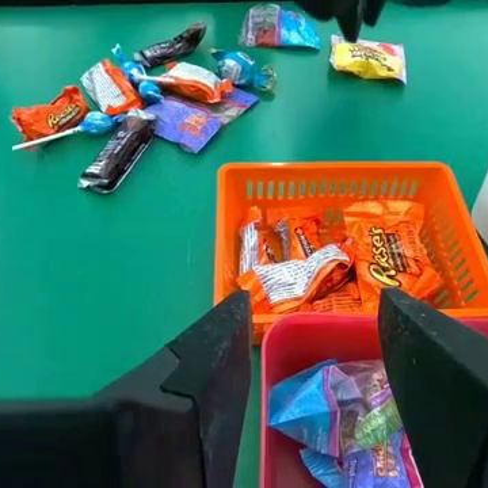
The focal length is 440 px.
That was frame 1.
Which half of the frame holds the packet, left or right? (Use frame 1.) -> right
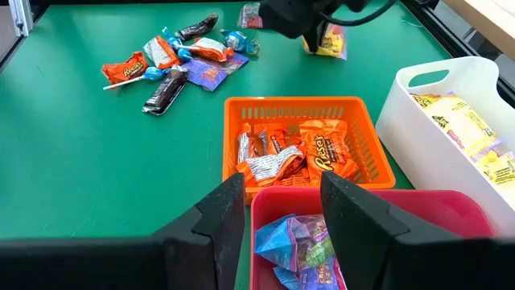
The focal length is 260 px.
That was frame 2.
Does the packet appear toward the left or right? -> left
